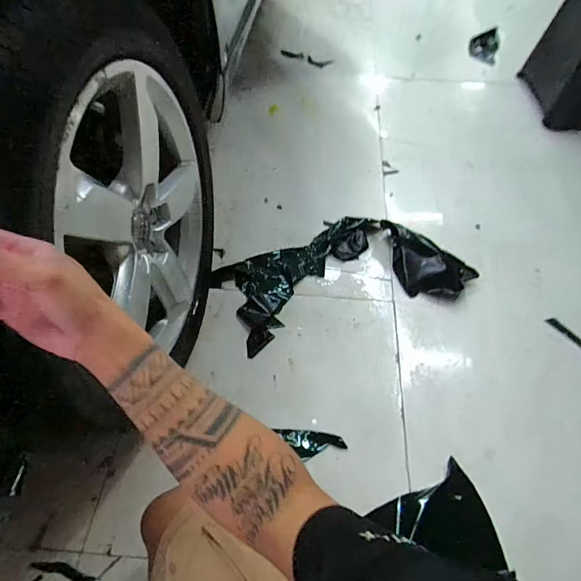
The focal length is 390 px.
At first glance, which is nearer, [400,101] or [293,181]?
[293,181]

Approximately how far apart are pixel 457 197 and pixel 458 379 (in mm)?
705

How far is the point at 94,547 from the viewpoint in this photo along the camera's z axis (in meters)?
0.702

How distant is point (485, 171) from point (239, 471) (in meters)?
1.417

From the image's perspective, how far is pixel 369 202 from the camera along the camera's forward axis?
4.096 feet

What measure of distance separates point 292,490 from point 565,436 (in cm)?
97.2

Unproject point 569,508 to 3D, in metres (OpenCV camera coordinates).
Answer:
(0.759, 0.594, 1.055)

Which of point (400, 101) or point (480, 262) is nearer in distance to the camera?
point (480, 262)

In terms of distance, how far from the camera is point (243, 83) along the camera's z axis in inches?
67.07

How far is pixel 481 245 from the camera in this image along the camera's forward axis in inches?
44.70

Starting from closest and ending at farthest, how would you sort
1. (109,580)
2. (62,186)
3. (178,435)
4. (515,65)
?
1. (178,435)
2. (62,186)
3. (109,580)
4. (515,65)

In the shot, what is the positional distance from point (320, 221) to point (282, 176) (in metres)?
0.245

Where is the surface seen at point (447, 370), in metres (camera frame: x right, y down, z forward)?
(0.376, 0.193, 0.932)

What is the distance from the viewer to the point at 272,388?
0.885 meters

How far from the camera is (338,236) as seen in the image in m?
1.128

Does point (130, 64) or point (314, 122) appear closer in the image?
point (130, 64)

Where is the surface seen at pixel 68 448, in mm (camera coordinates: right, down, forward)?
(-430, 306, 761)

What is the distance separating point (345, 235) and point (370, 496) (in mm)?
671

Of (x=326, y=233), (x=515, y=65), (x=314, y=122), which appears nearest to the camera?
(x=326, y=233)

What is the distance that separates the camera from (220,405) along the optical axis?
1.075 ft

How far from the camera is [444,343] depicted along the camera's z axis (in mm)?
998

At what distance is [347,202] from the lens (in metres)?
1.257

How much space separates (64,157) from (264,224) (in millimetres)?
788
